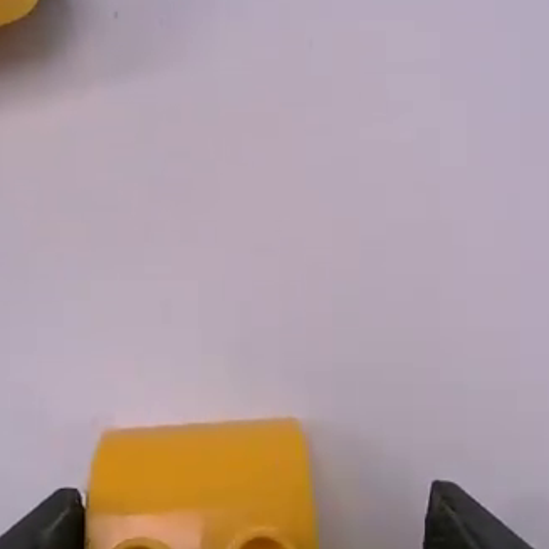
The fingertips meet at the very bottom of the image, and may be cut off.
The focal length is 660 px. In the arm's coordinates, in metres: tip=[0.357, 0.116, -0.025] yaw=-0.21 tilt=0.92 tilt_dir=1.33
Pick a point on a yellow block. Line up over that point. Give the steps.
Yellow block: at (202, 484)
Spot straight below the gripper: (258, 522)
Offset right in the picture: about -0.008 m
Offset up in the picture: about 0.003 m
Picture right, in the arm's axes = (cos(yaw), sin(yaw)) = (cos(-0.21), sin(-0.21)) = (0.978, -0.208)
Picture up, in the arm's axes = (-sin(yaw), cos(yaw)) = (0.208, 0.978)
Move = offset right * picture right + offset up * picture up = -0.008 * (0.978, -0.208) + 0.003 * (0.208, 0.978) = (-0.007, 0.005) m
Goal = tip + move = (0.357, 0.116) + (-0.007, 0.005) = (0.350, 0.121) m
Distance to move = sqrt((-0.007)^2 + 0.005^2) = 0.009 m
Lined up already (within 0.02 m)? 0.009 < 0.02, so yes
